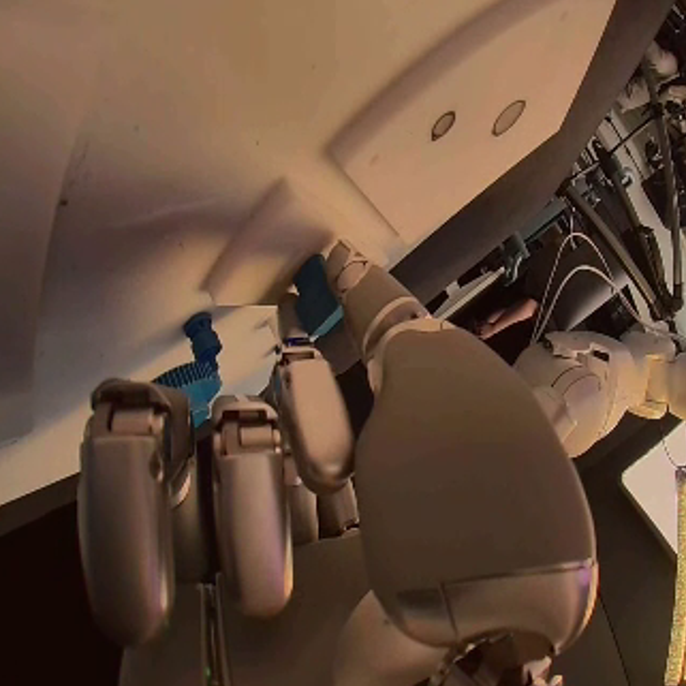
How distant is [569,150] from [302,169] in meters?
0.36

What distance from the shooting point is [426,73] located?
7.5cm

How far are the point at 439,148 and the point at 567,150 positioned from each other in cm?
28.6

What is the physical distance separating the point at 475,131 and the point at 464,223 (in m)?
0.16

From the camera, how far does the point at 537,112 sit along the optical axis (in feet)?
0.41

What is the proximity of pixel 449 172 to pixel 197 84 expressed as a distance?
0.13 m

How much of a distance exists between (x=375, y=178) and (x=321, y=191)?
0.02 metres

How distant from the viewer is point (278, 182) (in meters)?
0.09

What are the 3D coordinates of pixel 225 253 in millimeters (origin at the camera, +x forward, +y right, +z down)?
(102, -44, -27)

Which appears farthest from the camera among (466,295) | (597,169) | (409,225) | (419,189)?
(466,295)

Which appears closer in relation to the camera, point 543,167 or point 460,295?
point 543,167

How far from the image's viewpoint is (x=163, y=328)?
0.11 metres

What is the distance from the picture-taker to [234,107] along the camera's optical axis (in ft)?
0.19

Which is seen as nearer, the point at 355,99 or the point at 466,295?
the point at 355,99

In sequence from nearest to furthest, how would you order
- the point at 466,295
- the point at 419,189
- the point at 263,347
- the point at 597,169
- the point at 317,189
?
1. the point at 317,189
2. the point at 419,189
3. the point at 263,347
4. the point at 597,169
5. the point at 466,295

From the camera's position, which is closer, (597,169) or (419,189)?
(419,189)

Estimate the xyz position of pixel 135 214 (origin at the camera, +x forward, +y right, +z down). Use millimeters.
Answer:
(63, -55, -28)

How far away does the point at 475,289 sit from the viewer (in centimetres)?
144.7

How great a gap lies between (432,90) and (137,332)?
13.0 cm

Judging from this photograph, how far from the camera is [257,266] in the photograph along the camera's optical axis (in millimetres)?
111

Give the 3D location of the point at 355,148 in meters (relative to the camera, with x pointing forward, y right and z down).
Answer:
(0.090, 0.004, -0.053)

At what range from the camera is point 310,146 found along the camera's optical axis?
8.5cm

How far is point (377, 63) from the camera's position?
0.224 feet
